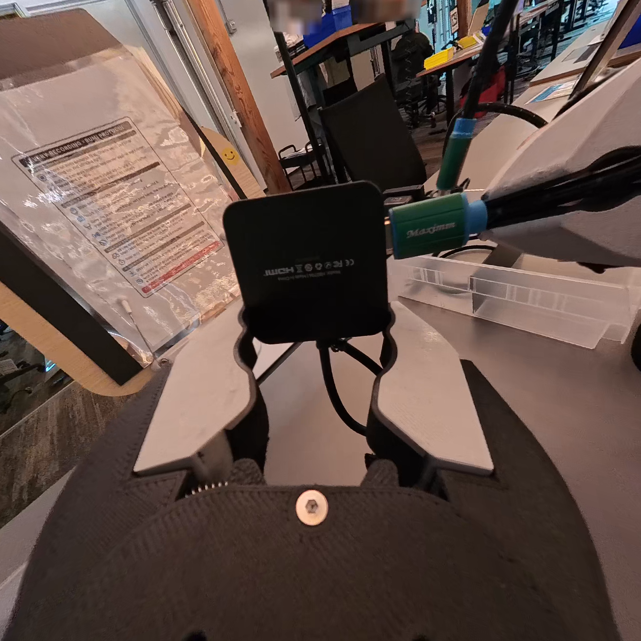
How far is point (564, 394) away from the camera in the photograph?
287 millimetres

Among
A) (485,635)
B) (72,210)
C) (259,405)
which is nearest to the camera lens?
(485,635)

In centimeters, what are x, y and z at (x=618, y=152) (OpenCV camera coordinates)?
(9.2, -5.2, 8.3)

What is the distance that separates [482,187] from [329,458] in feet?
2.546

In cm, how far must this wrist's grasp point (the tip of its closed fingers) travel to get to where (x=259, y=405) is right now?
7.5

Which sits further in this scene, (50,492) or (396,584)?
(50,492)

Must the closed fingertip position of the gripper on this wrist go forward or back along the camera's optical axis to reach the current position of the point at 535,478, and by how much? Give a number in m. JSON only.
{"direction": "back", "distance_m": 0.086}

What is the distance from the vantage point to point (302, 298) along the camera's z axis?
0.113 m

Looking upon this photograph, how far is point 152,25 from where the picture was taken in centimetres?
287.3

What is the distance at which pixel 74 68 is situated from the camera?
29.5 centimetres

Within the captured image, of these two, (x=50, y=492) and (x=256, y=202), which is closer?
(x=256, y=202)

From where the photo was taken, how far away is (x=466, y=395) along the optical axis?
0.252 feet

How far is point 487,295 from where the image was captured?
0.356 metres

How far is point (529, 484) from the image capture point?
0.057 metres

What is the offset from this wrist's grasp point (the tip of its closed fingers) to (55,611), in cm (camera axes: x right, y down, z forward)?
(-4.0, 5.4, -10.2)

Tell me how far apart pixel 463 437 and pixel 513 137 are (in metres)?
1.257

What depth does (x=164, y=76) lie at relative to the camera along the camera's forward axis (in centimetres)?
311.2

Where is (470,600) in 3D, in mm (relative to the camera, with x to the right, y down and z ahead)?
(22, 41, 40)

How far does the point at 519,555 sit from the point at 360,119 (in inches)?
45.58

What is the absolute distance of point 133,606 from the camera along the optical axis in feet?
0.129

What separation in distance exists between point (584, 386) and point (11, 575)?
0.727m

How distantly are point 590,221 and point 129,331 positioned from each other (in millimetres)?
404

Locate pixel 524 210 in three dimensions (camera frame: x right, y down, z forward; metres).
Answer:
(0.072, -0.039, 0.095)

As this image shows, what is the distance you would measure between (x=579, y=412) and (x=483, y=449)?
12.22 inches

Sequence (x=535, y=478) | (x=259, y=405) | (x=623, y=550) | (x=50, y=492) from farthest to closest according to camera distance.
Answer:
(x=50, y=492), (x=623, y=550), (x=259, y=405), (x=535, y=478)

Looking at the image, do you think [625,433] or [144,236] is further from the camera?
[144,236]

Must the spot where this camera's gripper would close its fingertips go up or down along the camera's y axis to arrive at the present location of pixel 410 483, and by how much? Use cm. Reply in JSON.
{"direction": "down", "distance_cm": 5.0}
